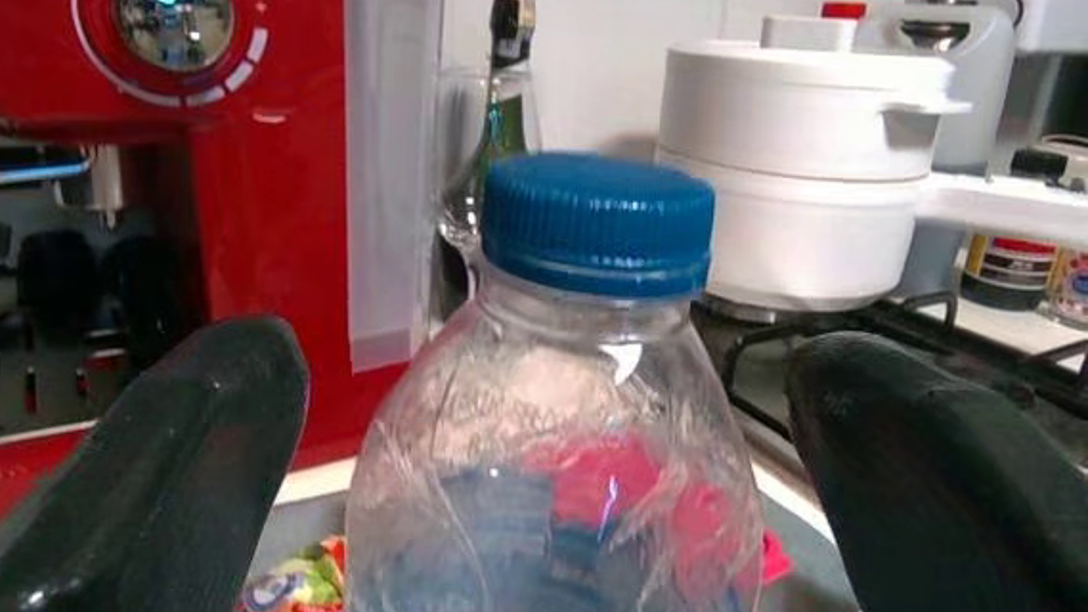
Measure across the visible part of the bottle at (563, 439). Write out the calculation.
True size ~ 5.7 cm
Opposite edges: (366, 439), (740, 439)
Size in pixels = 740 - 366 = 374 px
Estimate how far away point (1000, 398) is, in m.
0.075
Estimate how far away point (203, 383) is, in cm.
7.3
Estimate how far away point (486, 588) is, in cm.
10.6
